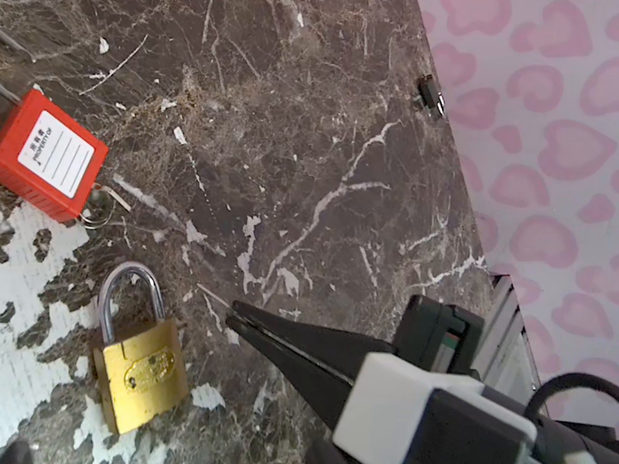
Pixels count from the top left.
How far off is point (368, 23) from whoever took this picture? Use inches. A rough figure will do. Point (368, 23) sits about 21 in away.
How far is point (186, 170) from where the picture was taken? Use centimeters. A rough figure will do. Around 29 cm.
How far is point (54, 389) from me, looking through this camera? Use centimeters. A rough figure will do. Depth: 21 cm.
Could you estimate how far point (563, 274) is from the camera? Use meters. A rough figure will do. It's about 0.78 m away.
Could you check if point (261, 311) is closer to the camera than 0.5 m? yes
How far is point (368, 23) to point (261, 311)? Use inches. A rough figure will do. I get 15 in.
